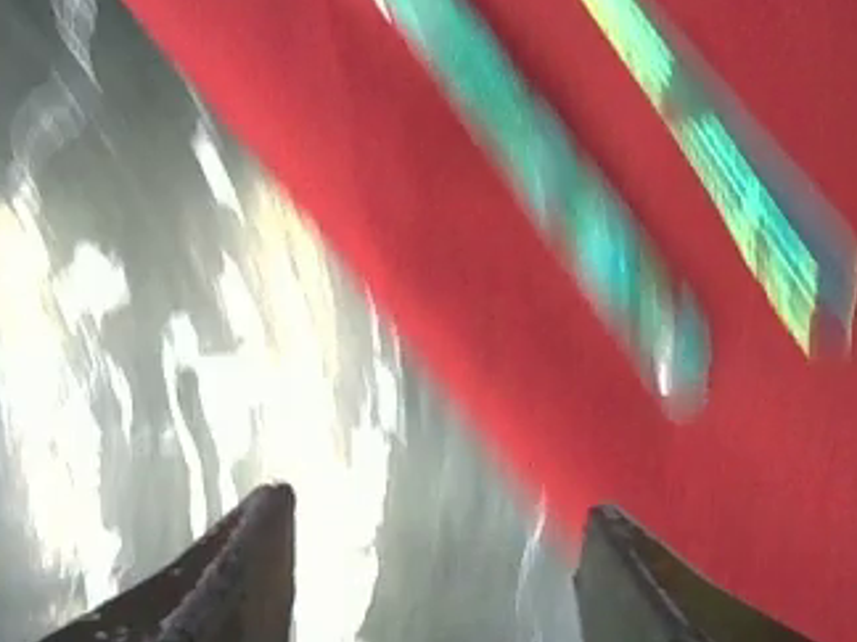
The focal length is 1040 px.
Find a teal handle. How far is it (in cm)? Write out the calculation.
Location: (567, 194)
Opposite edges: (505, 171), (565, 128)
Size in the image = sqrt((565 - 505)^2 + (171 - 128)^2) = 74 px
Real size: about 1.6 cm
Depth = focal length * real size / size in the image = 1040 * 1.6 / 74 = 22.5 cm
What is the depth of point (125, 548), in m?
0.30
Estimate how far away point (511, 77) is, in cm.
22.9
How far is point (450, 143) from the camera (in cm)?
23.6
